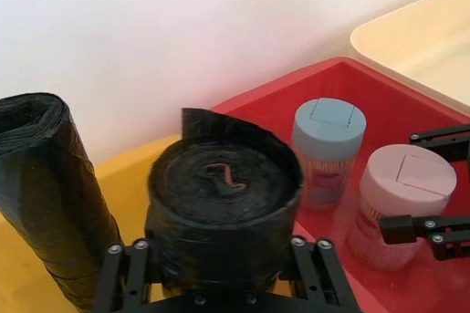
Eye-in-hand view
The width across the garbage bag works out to 1.9 inches.
